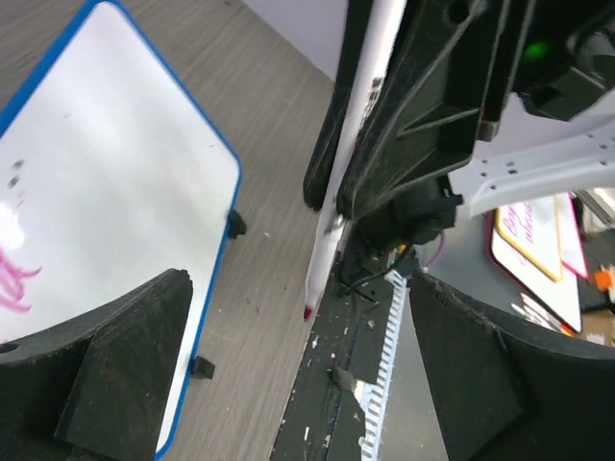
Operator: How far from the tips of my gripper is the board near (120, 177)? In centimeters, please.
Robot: 19.3
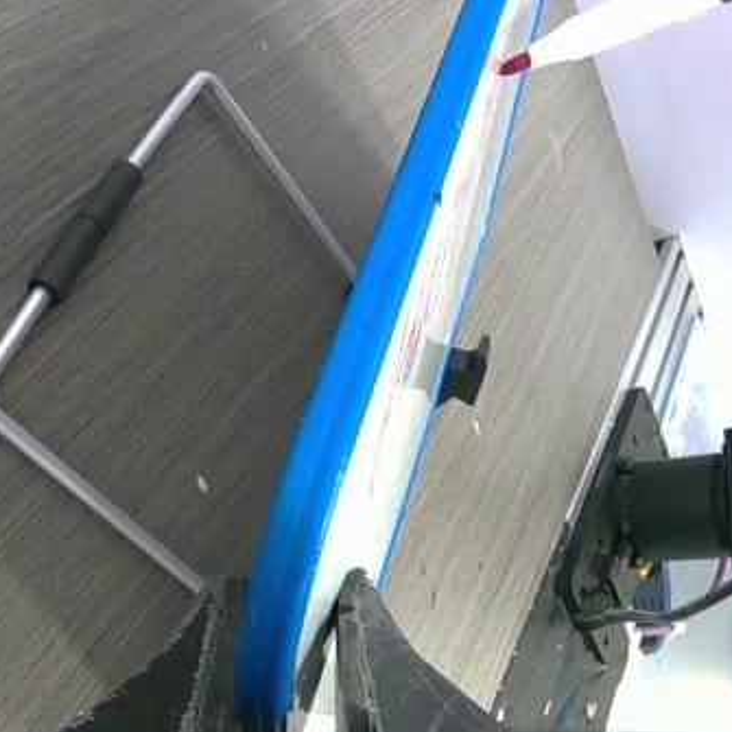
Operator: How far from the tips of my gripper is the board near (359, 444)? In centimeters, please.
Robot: 4.7
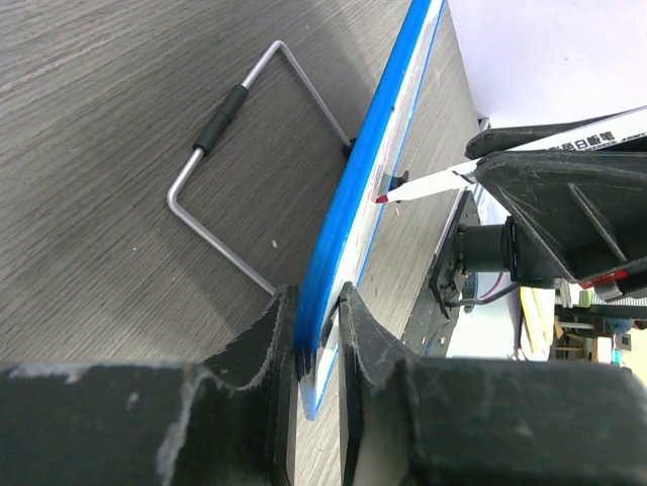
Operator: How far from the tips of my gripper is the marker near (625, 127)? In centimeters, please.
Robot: 13.5
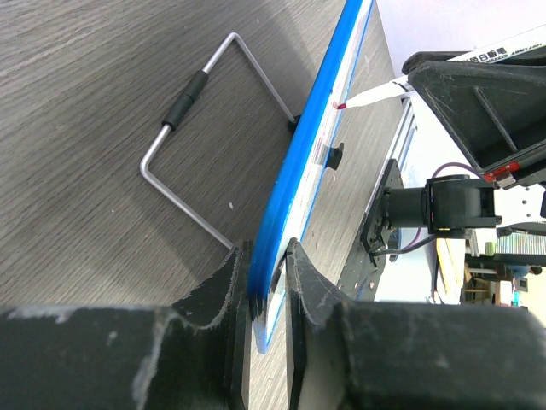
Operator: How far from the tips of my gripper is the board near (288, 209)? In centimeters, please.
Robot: 5.5
